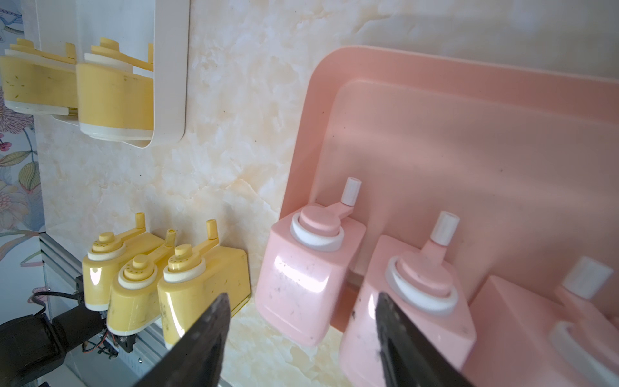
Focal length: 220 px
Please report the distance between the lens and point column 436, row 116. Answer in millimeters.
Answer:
154 millimeters
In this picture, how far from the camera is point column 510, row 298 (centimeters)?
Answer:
12.6 centimeters
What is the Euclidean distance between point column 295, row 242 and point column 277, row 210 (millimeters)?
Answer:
99 millimeters
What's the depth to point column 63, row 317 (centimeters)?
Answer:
38.3 centimeters
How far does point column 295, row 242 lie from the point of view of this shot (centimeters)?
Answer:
13.0 centimeters
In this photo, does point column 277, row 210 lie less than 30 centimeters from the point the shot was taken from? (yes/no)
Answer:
yes
